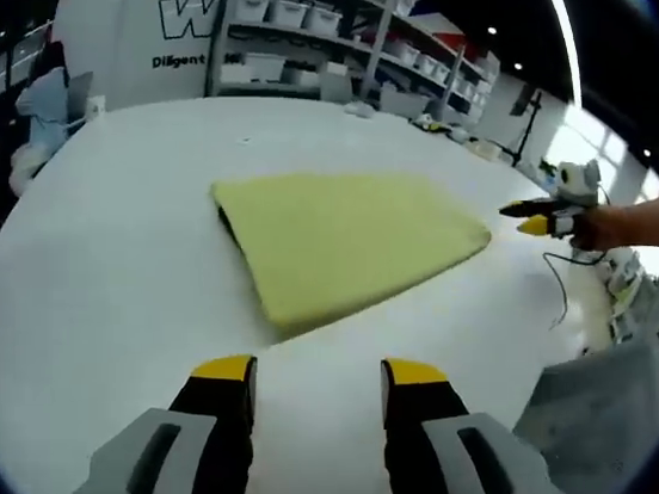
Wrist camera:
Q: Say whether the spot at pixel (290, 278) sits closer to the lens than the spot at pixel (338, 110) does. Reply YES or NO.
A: YES
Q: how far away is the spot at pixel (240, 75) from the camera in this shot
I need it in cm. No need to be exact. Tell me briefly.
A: The depth is 162 cm.
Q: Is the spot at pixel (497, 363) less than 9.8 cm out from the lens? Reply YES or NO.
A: NO
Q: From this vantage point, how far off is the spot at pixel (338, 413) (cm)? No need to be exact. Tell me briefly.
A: Around 14 cm.
